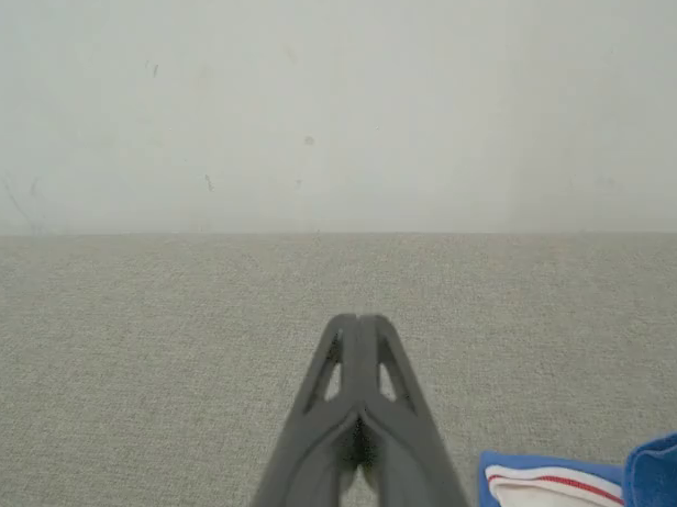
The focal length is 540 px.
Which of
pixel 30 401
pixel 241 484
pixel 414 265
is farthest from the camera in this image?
pixel 414 265

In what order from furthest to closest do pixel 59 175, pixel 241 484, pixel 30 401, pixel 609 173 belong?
1. pixel 59 175
2. pixel 609 173
3. pixel 30 401
4. pixel 241 484

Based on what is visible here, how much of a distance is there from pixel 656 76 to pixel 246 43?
0.402 m

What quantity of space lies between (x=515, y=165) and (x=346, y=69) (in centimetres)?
20.4

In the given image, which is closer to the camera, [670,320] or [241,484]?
[241,484]

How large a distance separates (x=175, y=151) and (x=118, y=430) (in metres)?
0.417

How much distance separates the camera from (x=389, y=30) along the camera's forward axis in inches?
20.72

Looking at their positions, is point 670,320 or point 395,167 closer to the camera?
point 670,320

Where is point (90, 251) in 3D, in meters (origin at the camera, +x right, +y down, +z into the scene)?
(-0.206, -0.001, 0.461)

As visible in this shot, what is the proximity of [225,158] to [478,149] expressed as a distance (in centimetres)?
28.1

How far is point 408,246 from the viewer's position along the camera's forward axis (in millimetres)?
430

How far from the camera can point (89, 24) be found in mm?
569

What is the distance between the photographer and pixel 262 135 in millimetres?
604

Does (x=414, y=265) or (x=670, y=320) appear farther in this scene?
(x=414, y=265)

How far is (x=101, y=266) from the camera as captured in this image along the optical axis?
43.7 cm

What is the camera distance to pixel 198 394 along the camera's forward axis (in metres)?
0.295

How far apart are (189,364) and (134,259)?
0.160 metres

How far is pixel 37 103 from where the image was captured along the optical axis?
0.627 m

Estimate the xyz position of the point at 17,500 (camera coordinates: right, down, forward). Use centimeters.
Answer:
(-14.7, 11.3, 25.0)

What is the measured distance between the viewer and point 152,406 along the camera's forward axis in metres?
0.291

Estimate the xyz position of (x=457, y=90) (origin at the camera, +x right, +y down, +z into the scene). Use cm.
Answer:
(12.0, -16.4, 54.4)

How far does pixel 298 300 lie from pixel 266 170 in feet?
0.956

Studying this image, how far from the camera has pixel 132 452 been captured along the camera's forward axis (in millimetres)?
267
